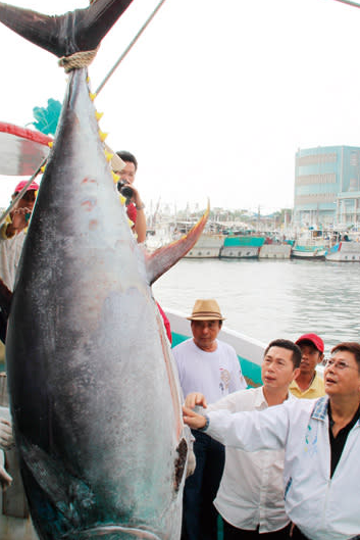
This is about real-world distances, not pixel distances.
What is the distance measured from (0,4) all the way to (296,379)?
3.04 meters

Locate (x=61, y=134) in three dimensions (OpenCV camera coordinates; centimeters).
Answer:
(-25, -29, 146)

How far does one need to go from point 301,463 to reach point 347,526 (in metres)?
0.29

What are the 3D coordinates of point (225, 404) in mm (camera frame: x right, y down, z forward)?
(222, 651, 3256)

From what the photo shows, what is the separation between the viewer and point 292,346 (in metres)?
3.30

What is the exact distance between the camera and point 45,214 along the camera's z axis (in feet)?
4.58

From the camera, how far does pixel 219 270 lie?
40.7 metres

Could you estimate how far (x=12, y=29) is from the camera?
149 cm

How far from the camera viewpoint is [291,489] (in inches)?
108

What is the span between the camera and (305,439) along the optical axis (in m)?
2.75

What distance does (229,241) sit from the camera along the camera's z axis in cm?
5055

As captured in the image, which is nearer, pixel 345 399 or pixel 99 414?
pixel 99 414

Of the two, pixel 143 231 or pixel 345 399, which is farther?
pixel 345 399

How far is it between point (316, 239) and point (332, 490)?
55.4 metres

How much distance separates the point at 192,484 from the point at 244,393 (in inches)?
31.0

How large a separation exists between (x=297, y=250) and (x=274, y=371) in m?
50.7

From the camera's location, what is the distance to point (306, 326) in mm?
18057

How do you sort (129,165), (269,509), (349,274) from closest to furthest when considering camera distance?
(129,165) → (269,509) → (349,274)

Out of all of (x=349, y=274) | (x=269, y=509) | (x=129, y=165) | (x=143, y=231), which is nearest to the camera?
(x=143, y=231)

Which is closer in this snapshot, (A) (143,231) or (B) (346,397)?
(A) (143,231)

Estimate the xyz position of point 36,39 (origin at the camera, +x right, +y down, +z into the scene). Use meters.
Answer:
(-0.31, -0.50, 1.50)

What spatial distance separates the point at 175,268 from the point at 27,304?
37197mm

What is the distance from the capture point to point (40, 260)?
1349 millimetres
